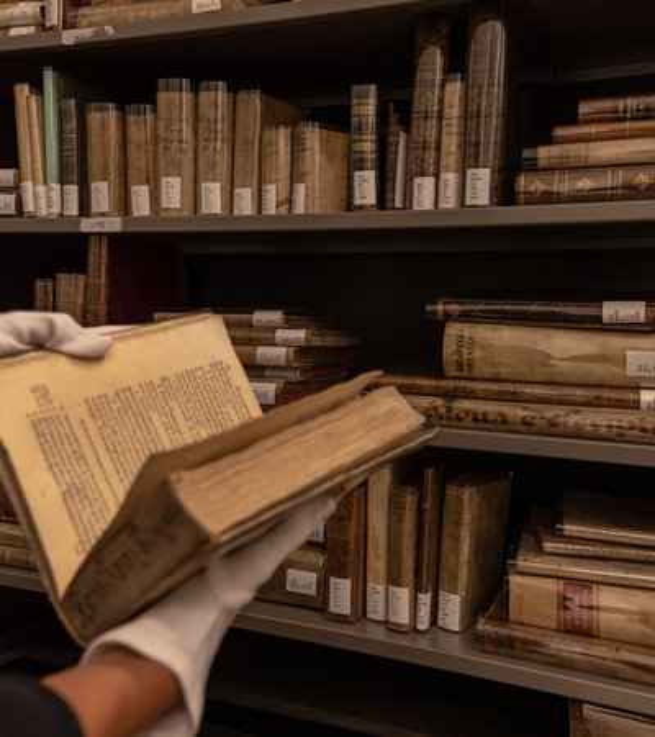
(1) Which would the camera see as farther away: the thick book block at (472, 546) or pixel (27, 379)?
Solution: the thick book block at (472, 546)
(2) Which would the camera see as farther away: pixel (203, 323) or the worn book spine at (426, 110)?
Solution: the worn book spine at (426, 110)
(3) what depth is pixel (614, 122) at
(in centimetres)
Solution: 160.0cm
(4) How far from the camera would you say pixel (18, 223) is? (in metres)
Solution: 1.879m
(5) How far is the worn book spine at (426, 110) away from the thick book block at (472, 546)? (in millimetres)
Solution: 624mm
